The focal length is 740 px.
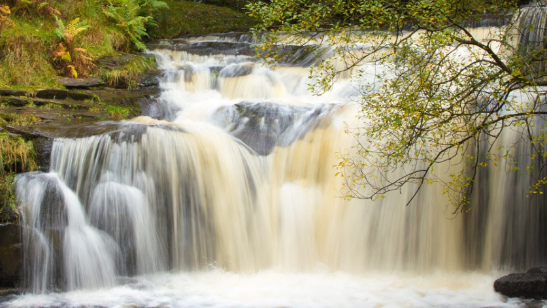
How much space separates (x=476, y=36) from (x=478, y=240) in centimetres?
487

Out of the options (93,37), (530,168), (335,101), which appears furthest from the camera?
(93,37)

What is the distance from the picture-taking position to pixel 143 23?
54.8 feet

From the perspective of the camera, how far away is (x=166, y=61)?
15.5m

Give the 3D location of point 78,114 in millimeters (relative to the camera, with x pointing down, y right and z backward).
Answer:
(-654, -3254, -12102)

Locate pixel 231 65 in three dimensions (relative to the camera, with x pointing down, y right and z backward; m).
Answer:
(-1.82, -0.86, -14.91)

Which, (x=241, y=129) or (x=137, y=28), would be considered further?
(x=137, y=28)

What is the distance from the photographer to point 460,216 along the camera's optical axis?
1106 cm

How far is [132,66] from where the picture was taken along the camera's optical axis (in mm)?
14573

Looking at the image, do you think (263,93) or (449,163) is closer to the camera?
(449,163)

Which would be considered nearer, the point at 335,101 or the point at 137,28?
the point at 335,101

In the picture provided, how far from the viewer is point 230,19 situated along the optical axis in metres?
18.9

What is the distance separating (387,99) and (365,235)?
12.3 feet

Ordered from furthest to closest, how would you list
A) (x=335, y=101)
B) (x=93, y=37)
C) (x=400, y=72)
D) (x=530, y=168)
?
(x=93, y=37)
(x=335, y=101)
(x=530, y=168)
(x=400, y=72)

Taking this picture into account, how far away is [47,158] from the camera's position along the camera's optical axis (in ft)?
34.4

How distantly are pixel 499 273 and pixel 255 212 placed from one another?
3548 millimetres

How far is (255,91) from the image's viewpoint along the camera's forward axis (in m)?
14.2

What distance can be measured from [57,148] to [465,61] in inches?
247

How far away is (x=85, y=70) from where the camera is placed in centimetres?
1410

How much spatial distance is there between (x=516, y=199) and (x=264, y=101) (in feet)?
14.7

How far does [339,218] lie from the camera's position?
11346 millimetres

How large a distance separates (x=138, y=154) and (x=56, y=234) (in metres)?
1.69

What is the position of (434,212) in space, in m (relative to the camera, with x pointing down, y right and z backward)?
(0.82, 2.34, -11.14)
